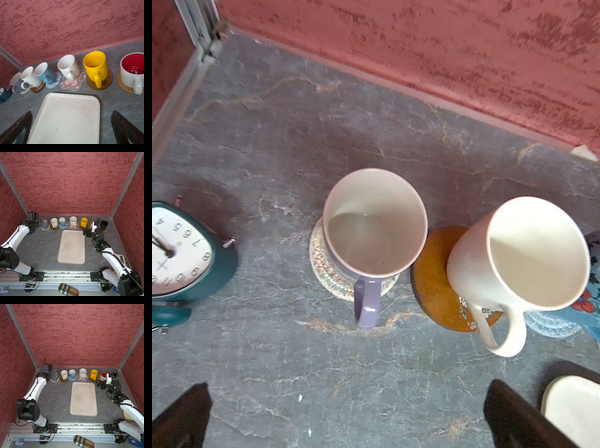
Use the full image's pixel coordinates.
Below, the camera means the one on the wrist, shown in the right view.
the teal clock at [168, 253] forward separation from the jaw tips along the tool axis (centimetres)	15
side shift to align with the teal clock at [168, 253] (centimetres; positive means right)	-16
